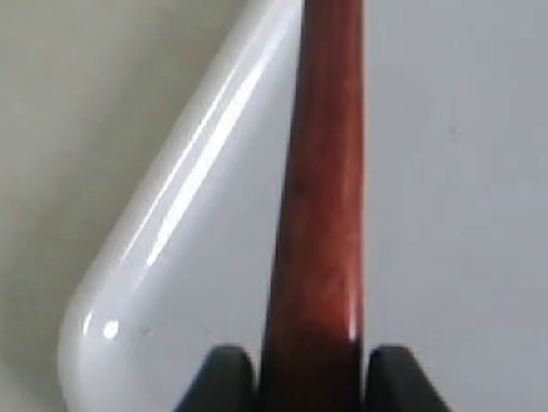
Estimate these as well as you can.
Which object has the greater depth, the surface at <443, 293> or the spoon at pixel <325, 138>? the surface at <443, 293>
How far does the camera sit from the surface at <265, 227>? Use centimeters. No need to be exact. 27 cm
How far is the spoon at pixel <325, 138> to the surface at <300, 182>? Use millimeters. 6 mm
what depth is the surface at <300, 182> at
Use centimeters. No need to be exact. 11 cm
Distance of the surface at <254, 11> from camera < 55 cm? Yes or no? yes
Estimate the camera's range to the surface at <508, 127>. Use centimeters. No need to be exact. 26 cm
